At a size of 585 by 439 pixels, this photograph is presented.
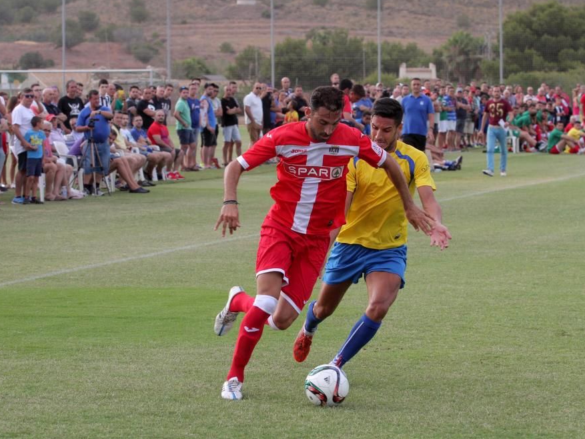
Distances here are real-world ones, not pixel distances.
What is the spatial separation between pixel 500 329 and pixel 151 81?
3386 centimetres

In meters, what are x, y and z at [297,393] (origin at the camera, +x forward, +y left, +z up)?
(6.08, -0.03, -1.04)

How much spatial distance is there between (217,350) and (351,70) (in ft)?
131

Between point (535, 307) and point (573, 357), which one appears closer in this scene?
point (573, 357)

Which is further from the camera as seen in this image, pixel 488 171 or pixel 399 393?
pixel 488 171

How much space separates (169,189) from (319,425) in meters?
15.2

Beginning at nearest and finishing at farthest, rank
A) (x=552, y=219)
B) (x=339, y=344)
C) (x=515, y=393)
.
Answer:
(x=515, y=393) < (x=339, y=344) < (x=552, y=219)

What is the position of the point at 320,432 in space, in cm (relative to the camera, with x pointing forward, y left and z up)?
(528, -15, -111)

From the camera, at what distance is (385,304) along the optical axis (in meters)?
6.22

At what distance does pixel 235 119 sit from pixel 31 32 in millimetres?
52021

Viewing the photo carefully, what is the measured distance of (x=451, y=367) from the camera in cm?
670

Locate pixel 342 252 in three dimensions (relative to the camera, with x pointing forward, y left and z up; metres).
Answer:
(6.51, -0.32, -0.21)

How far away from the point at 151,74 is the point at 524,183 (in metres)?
23.3

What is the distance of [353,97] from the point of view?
21.0m

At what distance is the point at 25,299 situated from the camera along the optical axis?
9.19 meters

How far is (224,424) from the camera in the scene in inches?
212

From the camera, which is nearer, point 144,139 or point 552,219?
point 552,219

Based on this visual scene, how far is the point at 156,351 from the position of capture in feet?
23.3

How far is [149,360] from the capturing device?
22.5 ft

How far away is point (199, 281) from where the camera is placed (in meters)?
10.2

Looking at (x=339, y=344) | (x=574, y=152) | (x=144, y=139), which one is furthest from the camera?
(x=574, y=152)

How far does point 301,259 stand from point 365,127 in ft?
58.2

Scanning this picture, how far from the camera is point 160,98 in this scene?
23253mm
